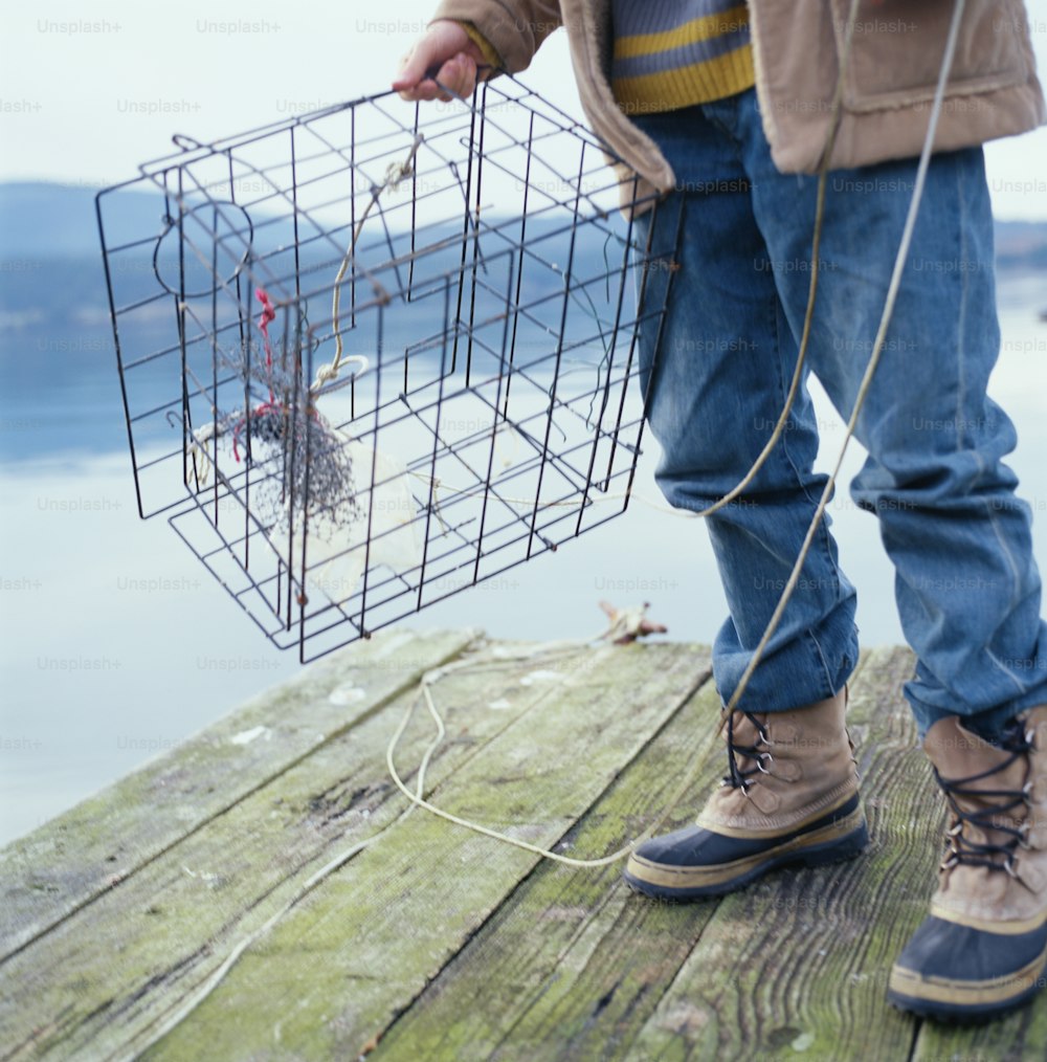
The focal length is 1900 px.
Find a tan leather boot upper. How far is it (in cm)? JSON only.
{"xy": [782, 770], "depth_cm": 226.8}
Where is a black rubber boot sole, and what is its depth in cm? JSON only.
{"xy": [752, 864], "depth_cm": 223.9}
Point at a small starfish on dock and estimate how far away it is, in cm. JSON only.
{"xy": [628, 623], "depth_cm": 319.6}
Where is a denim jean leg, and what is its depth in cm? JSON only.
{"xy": [736, 422], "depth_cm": 216.1}
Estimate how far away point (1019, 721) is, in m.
2.000
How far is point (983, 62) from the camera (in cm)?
190.1
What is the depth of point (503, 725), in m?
2.814
